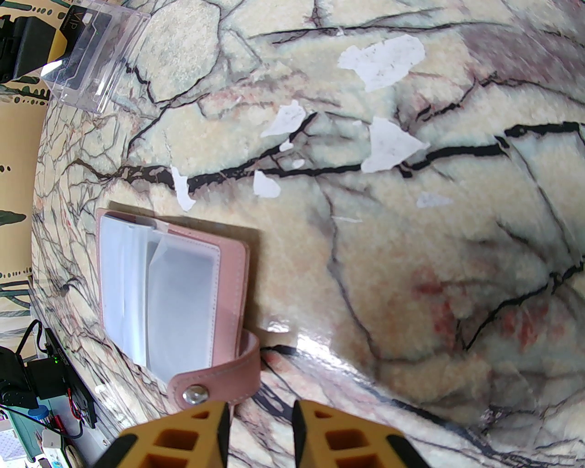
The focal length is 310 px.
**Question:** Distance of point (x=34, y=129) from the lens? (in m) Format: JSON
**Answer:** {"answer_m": 0.472}

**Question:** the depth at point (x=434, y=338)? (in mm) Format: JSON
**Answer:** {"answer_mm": 91}

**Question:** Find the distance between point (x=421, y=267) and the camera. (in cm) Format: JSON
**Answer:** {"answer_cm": 9.4}

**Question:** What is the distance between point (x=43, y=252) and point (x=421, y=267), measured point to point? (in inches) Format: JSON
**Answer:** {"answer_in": 20.0}

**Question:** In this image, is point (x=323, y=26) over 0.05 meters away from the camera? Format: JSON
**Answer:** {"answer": true}

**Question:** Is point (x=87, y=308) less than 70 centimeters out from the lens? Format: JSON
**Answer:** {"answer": true}

